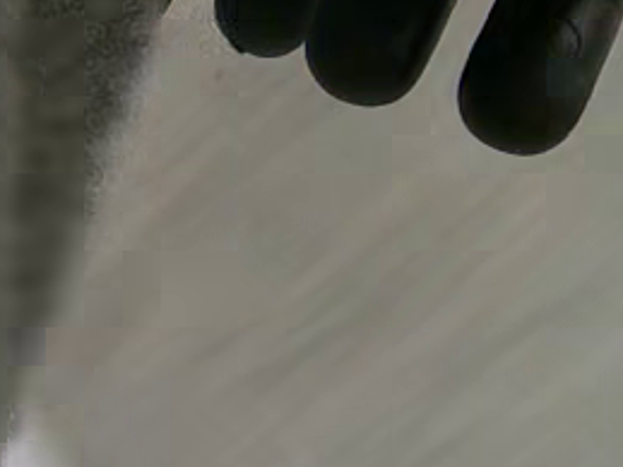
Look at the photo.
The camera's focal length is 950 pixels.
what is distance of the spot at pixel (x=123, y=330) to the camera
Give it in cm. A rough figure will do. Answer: 58 centimeters
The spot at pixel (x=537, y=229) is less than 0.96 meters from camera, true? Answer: yes
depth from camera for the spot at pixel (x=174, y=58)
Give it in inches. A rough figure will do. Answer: 23 inches
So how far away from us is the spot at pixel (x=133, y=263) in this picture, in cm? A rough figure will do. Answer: 58 centimeters
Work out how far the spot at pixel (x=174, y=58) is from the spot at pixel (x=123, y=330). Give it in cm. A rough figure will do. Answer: 17 centimeters
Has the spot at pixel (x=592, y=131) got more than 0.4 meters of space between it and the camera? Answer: yes
